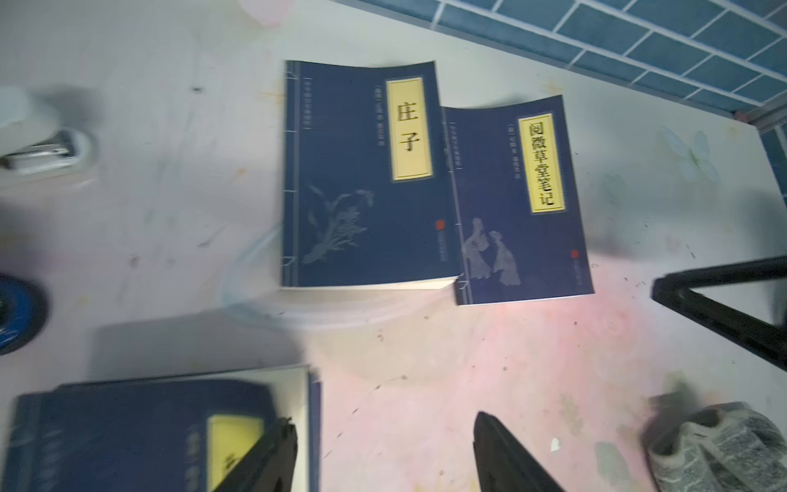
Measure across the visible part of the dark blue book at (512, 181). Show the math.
Real size ~ 18.4 cm
Endpoints: (505, 106), (525, 299)
Size in pixels = sqrt((525 - 505)**2 + (299 - 106)**2) = 194 px
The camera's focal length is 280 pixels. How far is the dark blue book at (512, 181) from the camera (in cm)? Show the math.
Depth = focal length * real size / size in pixels = 280 * 18.4 / 194 = 26.6 cm
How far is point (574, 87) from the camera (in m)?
0.349
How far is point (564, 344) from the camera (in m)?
0.259
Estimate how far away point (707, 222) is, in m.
0.366
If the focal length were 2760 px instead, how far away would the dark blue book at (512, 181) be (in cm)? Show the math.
Depth = focal length * real size / size in pixels = 2760 * 18.4 / 194 = 261.8 cm
